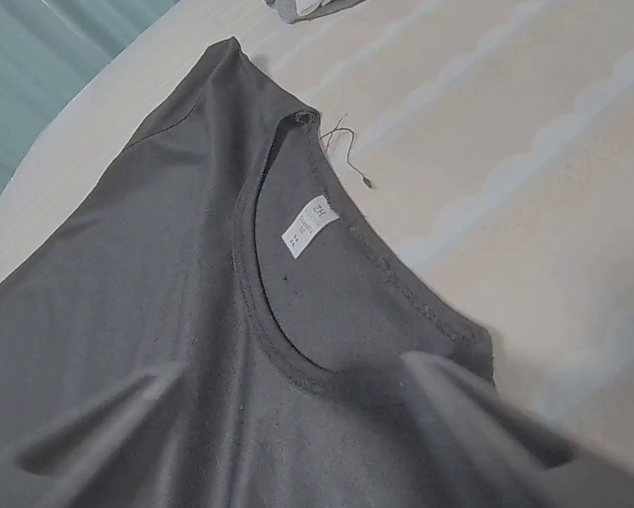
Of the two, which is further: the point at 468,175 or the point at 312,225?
the point at 312,225

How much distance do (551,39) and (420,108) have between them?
3.31 inches

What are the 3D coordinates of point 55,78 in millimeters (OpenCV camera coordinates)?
(-1241, -784, 1306)

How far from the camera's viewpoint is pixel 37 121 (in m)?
1.45

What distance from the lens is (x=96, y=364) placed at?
225mm

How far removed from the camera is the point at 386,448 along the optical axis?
122 mm

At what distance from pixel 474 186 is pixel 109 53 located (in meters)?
1.73

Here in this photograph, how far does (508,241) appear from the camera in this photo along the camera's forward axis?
5.27 inches

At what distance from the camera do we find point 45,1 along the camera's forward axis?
1.03m

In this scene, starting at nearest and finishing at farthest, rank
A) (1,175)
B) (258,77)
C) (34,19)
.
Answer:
1. (258,77)
2. (34,19)
3. (1,175)

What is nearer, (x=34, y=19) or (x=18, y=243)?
(x=18, y=243)

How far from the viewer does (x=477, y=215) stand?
145 millimetres

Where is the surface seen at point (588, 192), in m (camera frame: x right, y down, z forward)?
(0.105, -0.019, 0.122)

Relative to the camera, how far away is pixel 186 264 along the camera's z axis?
8.77 inches

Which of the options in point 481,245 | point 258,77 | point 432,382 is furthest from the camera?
point 258,77

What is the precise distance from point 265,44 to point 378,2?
0.13 metres

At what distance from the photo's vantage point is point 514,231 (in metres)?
0.13

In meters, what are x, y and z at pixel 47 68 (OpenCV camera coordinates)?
(-1.266, -0.814, 1.260)

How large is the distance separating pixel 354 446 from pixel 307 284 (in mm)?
73

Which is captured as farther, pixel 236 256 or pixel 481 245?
pixel 236 256

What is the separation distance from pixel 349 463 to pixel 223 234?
13.4 cm

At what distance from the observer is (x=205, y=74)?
29.2 centimetres

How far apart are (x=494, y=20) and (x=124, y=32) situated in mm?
1618
